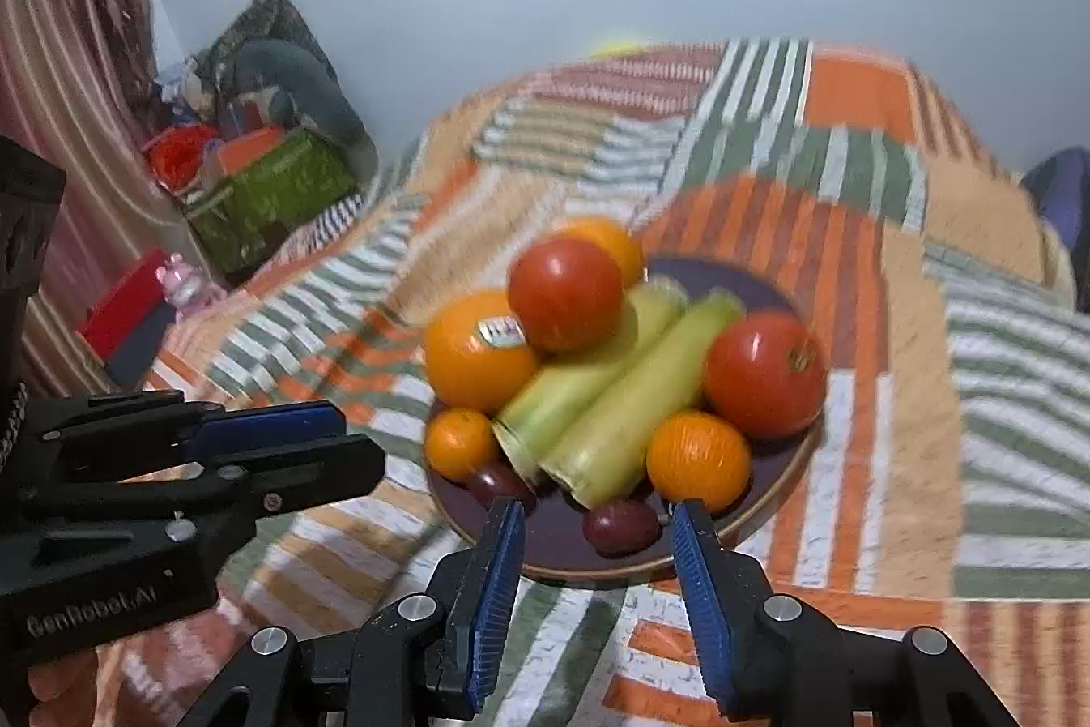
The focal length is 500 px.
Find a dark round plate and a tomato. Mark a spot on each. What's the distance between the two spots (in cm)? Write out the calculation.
Dark round plate: pixel (557, 549), depth ≈ 18.8 cm
Tomato: pixel (764, 369), depth ≈ 16.6 cm
Gap in the image plane ≈ 10.0 cm
Depth gap = 18.8 − 16.6 = 2.2 cm
Straight-line distance = √(gap in the image plane² + depth gap²) = √(10.0² + 2.2²) = 10.2 cm
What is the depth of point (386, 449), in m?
0.253
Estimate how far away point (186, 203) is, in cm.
112.7
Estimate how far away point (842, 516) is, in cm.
16.9
